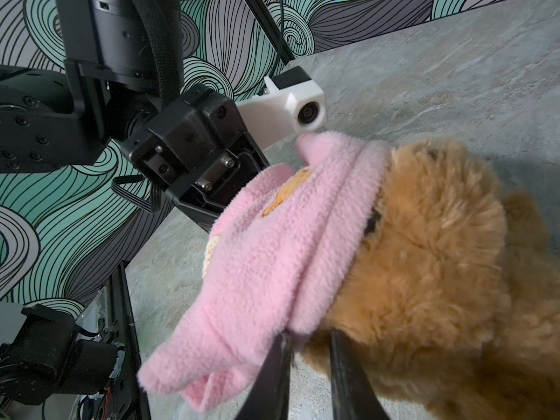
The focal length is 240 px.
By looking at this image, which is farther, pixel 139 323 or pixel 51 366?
pixel 139 323

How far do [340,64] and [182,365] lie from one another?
0.575 metres

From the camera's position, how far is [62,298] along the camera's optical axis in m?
0.636

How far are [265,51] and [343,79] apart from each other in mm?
378

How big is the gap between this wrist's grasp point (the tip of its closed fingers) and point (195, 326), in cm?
4.5

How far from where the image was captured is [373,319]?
8.1 centimetres

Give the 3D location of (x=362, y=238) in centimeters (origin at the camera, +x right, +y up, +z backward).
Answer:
(3.2, -1.0, -8.7)

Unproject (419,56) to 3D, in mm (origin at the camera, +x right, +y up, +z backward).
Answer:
(227, 235, -355)

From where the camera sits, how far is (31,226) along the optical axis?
57.5 centimetres

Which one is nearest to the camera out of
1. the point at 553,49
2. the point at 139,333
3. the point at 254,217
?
the point at 254,217

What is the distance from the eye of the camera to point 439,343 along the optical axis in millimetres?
79

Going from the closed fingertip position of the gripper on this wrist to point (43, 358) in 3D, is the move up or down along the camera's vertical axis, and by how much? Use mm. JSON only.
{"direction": "down", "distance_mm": 120}

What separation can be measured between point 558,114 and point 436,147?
0.225 meters

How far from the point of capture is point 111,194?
632mm

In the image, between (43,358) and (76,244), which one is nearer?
(43,358)

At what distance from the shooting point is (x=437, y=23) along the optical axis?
0.370 m

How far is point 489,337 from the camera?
0.256 feet

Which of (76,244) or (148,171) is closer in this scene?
(148,171)

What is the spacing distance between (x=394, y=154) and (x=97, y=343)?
493 millimetres

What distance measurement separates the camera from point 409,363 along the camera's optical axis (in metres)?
0.080

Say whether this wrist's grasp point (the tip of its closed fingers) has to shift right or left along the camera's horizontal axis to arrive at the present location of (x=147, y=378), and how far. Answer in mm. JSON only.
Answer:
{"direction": "left", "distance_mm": 61}

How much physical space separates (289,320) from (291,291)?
10mm

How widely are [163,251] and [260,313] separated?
53.4 centimetres

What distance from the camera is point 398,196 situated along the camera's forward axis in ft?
0.286

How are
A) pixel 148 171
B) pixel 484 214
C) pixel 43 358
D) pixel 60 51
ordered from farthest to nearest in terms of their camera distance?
pixel 60 51
pixel 43 358
pixel 148 171
pixel 484 214

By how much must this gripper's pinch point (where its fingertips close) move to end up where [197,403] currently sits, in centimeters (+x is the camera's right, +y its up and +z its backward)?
(-4.8, -3.3, -2.0)

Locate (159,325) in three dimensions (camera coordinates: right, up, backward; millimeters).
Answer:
(-194, -177, -421)
